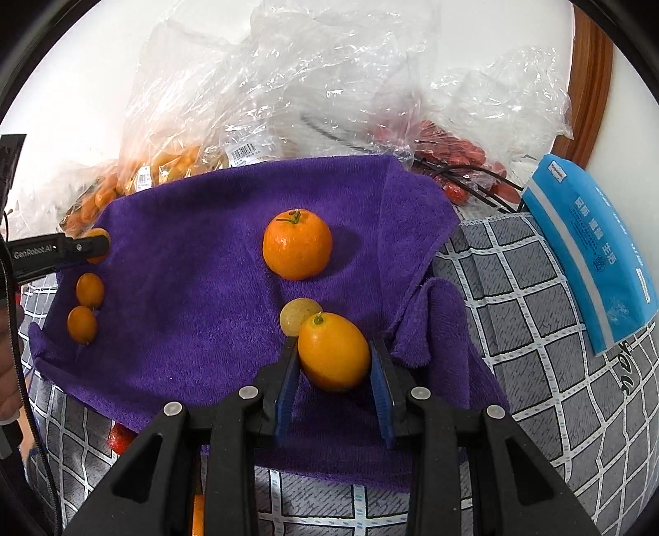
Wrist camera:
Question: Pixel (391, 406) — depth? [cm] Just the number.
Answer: 7.1

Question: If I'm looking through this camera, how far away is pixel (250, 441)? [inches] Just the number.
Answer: 2.4

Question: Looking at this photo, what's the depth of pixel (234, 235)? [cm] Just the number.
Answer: 19.0

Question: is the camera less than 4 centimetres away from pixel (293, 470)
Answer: no

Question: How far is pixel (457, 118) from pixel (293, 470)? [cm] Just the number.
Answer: 34.4

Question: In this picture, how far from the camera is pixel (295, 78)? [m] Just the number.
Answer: 0.156

